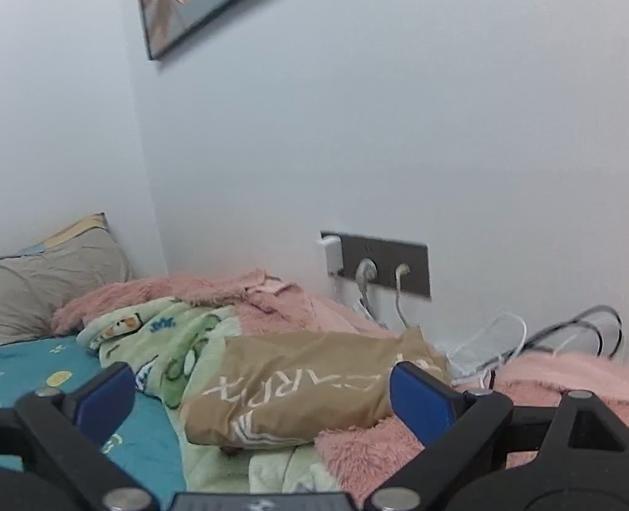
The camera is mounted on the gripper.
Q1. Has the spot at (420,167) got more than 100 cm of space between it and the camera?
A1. no

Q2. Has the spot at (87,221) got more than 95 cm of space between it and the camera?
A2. yes

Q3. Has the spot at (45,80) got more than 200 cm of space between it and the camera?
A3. no

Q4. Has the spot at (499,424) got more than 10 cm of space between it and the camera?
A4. no

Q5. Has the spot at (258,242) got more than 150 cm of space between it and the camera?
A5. no

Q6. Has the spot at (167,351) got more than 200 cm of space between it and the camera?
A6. no

